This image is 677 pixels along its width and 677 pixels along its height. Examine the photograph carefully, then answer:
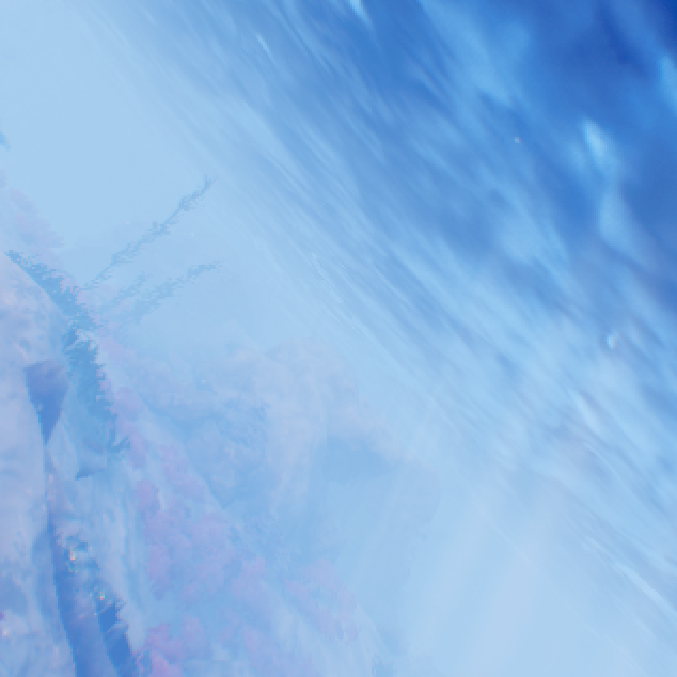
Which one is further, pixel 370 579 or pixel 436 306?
pixel 370 579

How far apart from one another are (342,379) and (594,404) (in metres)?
18.5

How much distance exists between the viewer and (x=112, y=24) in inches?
1580

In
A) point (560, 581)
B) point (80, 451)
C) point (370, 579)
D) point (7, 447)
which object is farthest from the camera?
point (560, 581)

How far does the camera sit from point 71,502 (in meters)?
15.1

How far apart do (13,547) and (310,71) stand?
13.8m

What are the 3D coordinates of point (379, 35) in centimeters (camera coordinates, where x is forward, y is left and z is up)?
(1401, -87, 652)

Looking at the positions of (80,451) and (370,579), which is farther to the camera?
(370,579)

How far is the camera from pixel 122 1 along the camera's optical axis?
3271cm

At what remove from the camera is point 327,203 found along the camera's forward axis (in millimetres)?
28499

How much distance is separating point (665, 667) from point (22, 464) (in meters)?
42.7

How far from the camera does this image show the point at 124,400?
78.8ft

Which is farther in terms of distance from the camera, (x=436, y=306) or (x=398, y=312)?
(x=398, y=312)

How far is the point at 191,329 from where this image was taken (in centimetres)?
4911

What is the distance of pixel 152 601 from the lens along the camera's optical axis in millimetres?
18723

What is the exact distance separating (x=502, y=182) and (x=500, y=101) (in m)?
2.53

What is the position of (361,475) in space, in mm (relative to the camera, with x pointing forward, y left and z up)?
(35652, -1213, -6754)

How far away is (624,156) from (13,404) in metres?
13.3

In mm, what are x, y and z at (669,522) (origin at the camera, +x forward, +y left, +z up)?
(22161, -10463, -5672)

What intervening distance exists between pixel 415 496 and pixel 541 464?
469 inches

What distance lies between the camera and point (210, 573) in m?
23.2

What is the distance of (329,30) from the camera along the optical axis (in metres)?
15.8

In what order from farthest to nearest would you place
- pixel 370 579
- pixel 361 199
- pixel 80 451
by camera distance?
pixel 370 579 > pixel 361 199 > pixel 80 451
